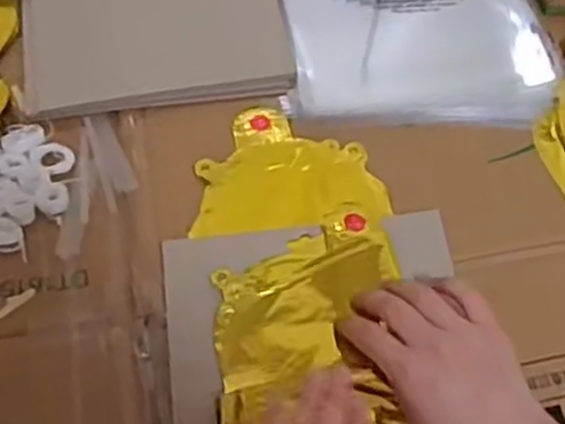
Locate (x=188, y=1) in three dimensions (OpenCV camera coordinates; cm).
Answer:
(-8.0, -18.2, 70.5)

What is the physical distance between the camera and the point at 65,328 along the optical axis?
535 millimetres

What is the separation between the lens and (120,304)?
1.776 feet

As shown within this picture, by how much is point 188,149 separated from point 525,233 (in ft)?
0.822

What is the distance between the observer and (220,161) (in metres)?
0.595

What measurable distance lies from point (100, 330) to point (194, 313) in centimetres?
6.0

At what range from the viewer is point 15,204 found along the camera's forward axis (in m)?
0.573

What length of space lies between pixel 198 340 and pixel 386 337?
0.121m

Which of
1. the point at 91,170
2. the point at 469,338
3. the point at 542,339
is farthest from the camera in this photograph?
the point at 91,170

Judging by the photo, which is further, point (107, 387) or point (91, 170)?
point (91, 170)

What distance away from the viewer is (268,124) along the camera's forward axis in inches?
24.25

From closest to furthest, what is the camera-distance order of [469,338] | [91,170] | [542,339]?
[469,338] → [542,339] → [91,170]

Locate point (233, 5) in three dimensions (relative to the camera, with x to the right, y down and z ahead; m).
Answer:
(-0.042, -0.181, 0.711)

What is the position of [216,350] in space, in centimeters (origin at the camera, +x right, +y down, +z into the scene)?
(-4.1, 8.7, 52.4)

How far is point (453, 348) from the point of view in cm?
47.5

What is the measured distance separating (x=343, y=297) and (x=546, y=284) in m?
0.140

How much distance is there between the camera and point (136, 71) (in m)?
0.685

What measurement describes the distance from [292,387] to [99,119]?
259 millimetres

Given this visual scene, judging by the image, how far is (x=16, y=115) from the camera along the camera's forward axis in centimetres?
61.1

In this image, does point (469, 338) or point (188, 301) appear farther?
point (188, 301)

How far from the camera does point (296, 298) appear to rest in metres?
0.543

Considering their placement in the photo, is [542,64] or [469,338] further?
[542,64]

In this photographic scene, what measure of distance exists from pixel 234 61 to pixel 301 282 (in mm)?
247
